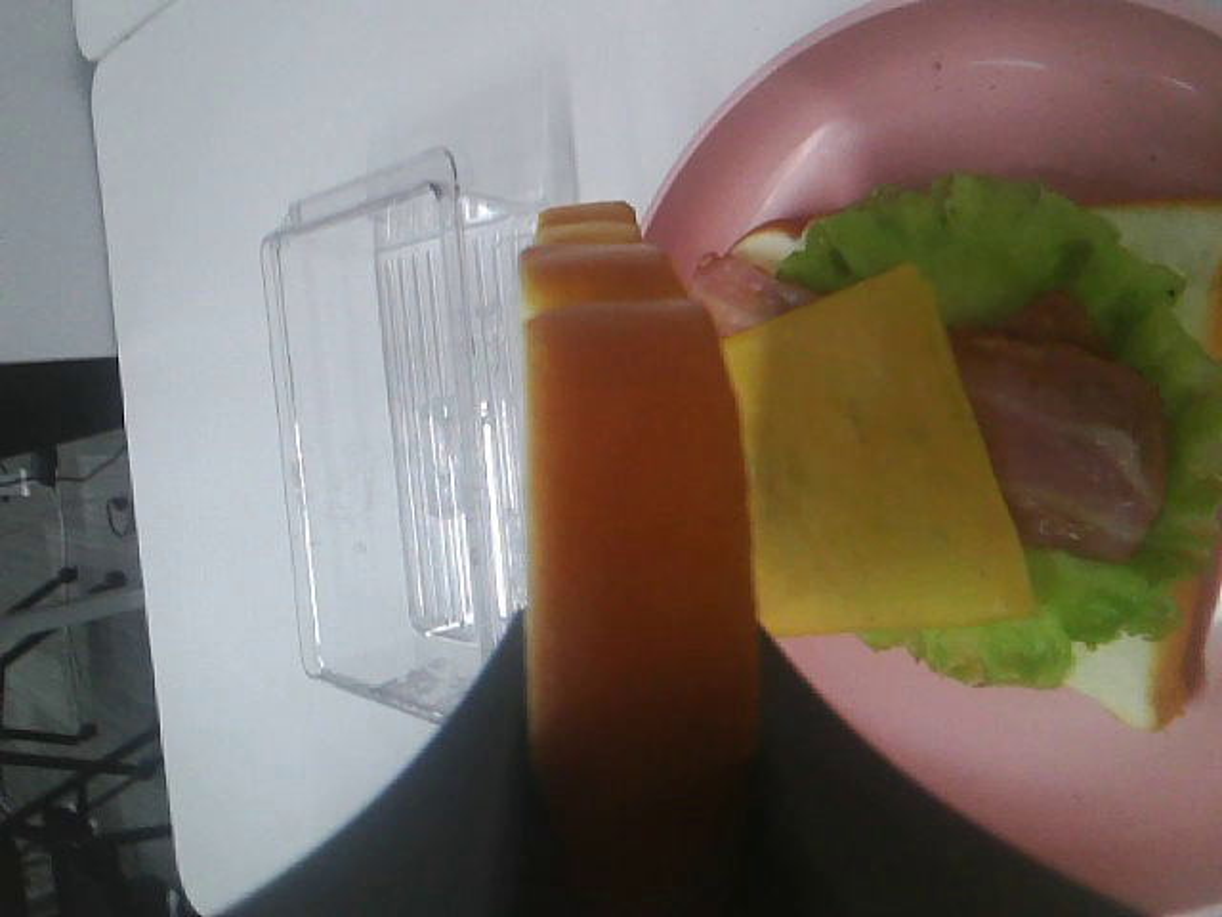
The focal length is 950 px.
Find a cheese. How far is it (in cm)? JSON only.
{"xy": [881, 516], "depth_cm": 21.9}
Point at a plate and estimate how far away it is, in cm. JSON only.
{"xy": [1093, 96], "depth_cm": 20.7}
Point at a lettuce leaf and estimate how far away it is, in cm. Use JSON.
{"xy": [995, 243], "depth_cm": 20.6}
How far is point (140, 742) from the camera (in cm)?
270.6
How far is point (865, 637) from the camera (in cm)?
23.7
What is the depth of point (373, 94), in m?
0.422
